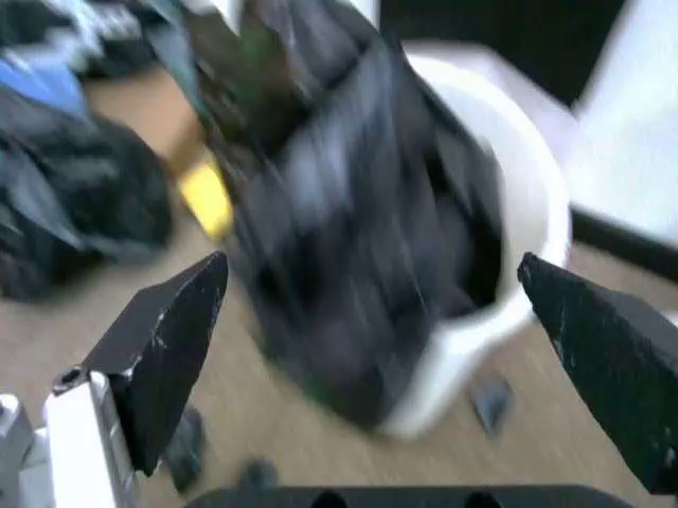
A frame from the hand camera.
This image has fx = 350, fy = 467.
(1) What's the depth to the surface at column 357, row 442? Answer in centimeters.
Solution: around 45.2 centimetres
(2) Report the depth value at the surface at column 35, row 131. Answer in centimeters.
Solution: around 46.2 centimetres
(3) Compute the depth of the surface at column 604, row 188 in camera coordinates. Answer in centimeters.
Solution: around 52.1 centimetres
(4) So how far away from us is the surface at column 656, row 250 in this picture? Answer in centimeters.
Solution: around 53.5 centimetres
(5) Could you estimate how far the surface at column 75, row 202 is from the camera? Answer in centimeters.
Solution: around 49.4 centimetres
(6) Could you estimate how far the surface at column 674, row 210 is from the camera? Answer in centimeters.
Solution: around 49.4 centimetres
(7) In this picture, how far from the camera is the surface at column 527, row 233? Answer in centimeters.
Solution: around 29.8 centimetres
